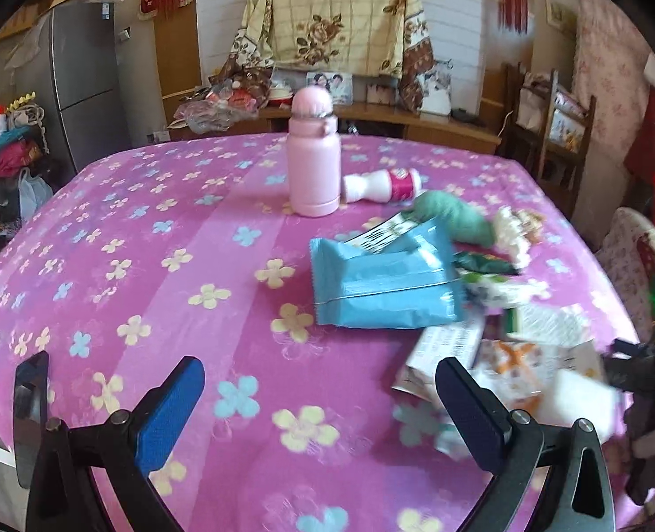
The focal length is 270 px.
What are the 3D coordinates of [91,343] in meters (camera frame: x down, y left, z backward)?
(0.077, 0.248, -0.197)

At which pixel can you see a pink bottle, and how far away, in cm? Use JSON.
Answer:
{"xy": [313, 163], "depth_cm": 30.6}

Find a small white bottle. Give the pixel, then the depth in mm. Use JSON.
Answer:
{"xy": [385, 185], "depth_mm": 361}

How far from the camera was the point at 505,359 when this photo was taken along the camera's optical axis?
17.5cm

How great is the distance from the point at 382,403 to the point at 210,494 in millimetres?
141

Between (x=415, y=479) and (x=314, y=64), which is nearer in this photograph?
(x=415, y=479)

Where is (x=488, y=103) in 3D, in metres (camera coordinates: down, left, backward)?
(-1.024, -1.004, -1.250)

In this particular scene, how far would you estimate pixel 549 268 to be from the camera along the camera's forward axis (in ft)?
0.972

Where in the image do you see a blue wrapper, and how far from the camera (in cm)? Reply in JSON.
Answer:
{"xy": [385, 283], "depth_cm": 20.6}

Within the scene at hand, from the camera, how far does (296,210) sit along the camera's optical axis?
0.356 meters

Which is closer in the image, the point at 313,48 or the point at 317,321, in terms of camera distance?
the point at 317,321

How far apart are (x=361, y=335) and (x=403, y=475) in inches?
4.74

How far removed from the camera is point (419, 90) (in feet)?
3.952

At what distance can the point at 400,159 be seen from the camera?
1.796 ft

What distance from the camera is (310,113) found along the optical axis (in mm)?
271

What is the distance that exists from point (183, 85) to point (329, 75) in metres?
0.957

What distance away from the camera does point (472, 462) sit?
137 mm

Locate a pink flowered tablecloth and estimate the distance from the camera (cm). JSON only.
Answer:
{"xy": [177, 261], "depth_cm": 29.2}

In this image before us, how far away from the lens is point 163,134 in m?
1.557

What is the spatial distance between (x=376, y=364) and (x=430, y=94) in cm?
164.7

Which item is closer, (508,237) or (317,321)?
(317,321)
